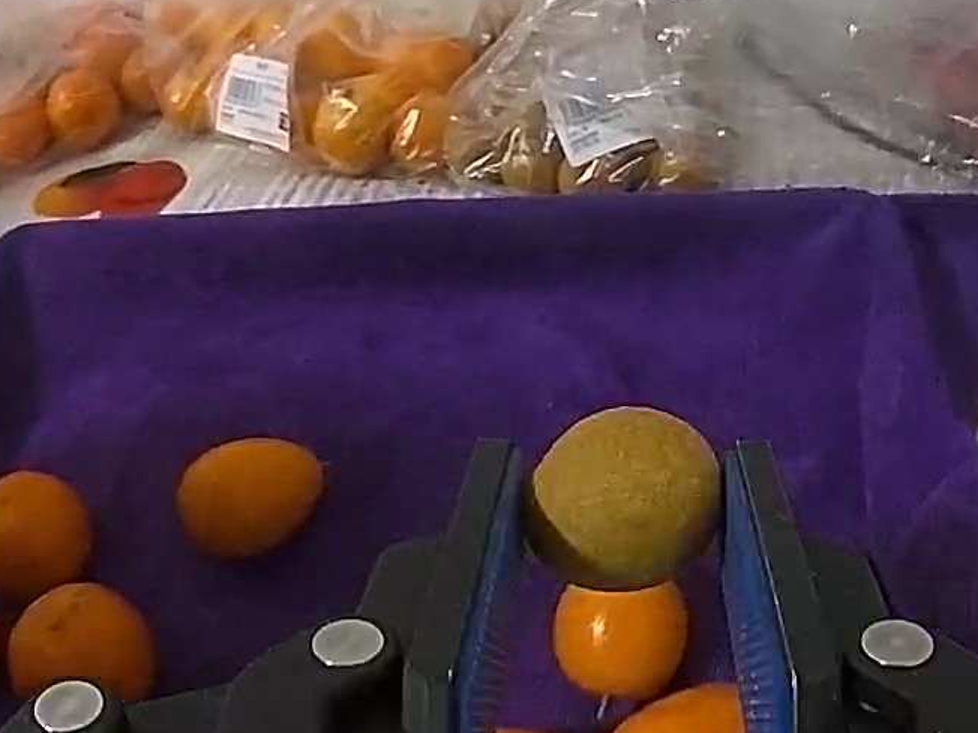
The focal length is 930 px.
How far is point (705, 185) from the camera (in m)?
0.332
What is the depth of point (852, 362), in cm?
26.3
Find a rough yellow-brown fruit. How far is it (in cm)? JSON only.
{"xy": [624, 495], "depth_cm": 10.8}
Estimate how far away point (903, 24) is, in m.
0.280
